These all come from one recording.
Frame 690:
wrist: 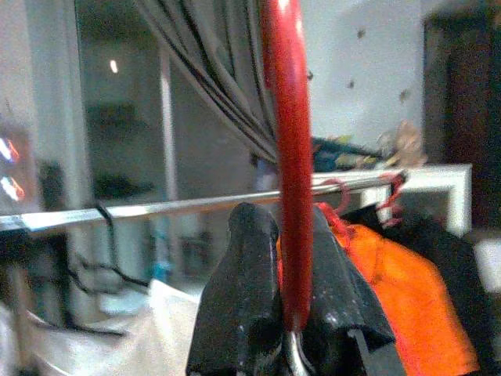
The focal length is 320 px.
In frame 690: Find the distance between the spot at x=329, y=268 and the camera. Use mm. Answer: 66
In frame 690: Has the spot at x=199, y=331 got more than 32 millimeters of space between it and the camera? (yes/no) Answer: yes
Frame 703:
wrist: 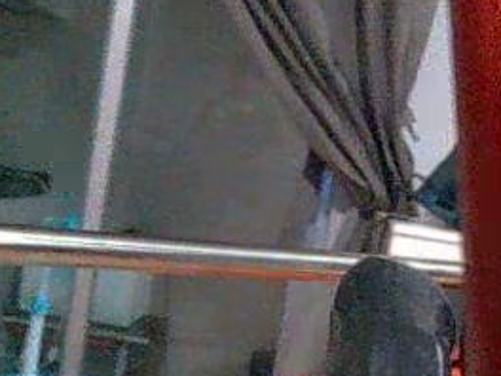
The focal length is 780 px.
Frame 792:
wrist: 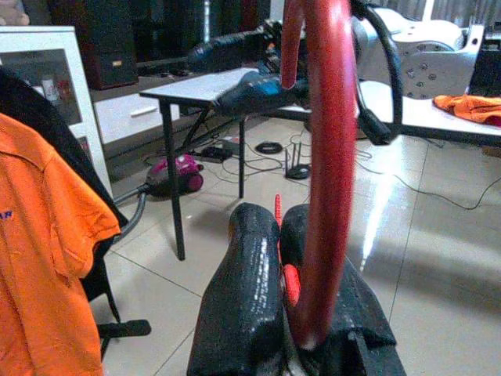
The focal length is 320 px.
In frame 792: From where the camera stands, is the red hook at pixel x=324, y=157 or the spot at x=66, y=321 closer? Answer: red hook at pixel x=324, y=157
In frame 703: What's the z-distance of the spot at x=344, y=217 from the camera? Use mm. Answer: 1379
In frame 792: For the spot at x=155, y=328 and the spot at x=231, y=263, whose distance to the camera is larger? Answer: spot at x=155, y=328
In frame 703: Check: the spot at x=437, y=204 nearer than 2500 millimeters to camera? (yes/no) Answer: yes
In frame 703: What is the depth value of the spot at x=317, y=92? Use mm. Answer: 1323
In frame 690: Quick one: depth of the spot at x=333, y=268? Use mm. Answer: 66
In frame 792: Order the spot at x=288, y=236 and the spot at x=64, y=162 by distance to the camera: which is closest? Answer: spot at x=288, y=236
